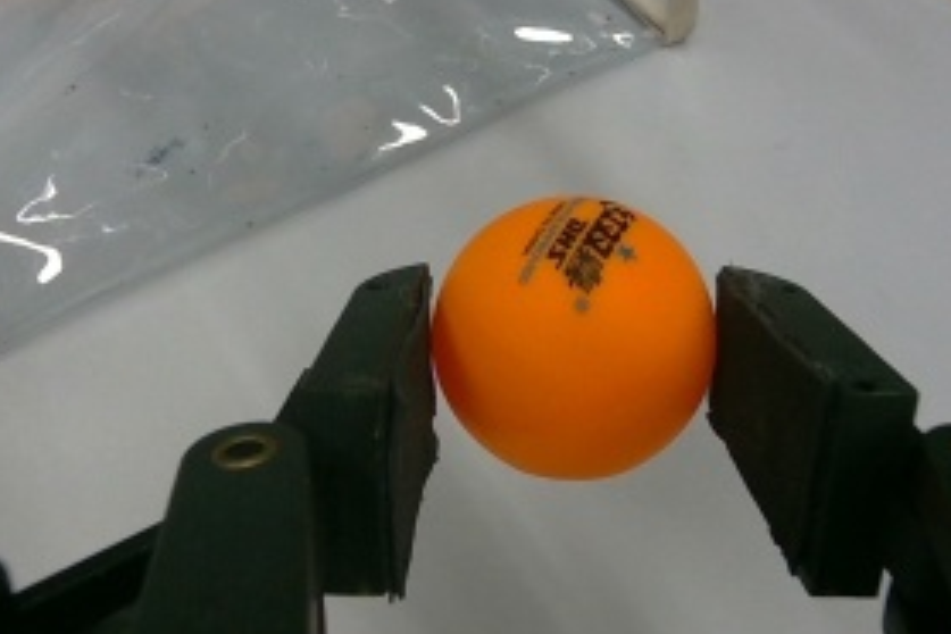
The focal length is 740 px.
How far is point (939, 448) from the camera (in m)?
0.067
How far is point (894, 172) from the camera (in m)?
0.223
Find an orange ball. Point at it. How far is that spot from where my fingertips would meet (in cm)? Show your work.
Where the fingertips would meet: at (572, 325), depth ≈ 11.2 cm
Orange ball: at (570, 342), depth ≈ 7.9 cm
Forward = object depth - fingertip depth = 7.9 - 11.2 = -3.3 cm
Right of the fingertips ≈ -0.3 cm
Down from the fingertips ≈ 0.0 cm
Straight-line distance = sqrt(forward^2 + right^2 + down^2) = sqrt((-3.3)^2 + (-0.3)^2 + 0.0^2) = 3.3 cm
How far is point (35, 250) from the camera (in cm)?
18.1
